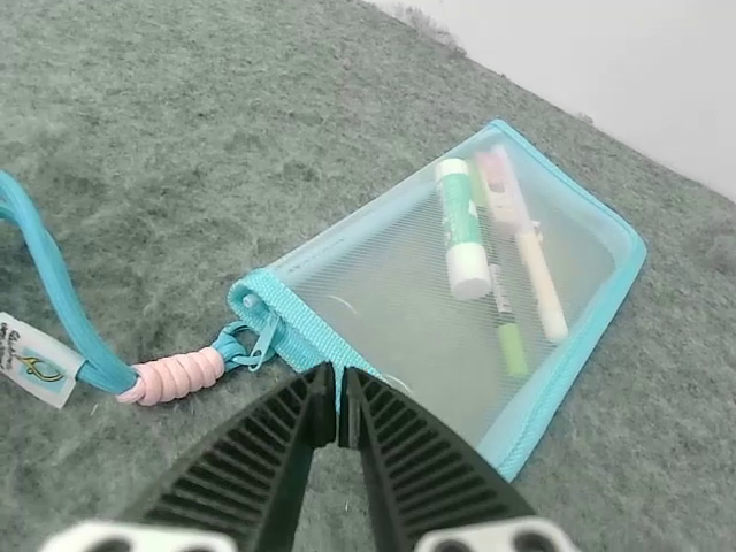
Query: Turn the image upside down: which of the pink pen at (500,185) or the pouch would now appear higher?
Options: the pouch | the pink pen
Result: the pouch
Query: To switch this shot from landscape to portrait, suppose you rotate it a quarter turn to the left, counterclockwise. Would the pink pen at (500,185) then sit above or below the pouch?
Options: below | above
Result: above
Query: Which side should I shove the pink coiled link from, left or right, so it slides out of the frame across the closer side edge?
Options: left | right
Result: right
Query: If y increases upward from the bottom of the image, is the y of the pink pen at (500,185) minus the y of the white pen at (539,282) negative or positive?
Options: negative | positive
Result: positive
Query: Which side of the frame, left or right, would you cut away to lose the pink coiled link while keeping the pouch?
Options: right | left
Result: left
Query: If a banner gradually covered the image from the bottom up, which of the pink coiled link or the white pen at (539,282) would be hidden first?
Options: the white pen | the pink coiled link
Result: the pink coiled link
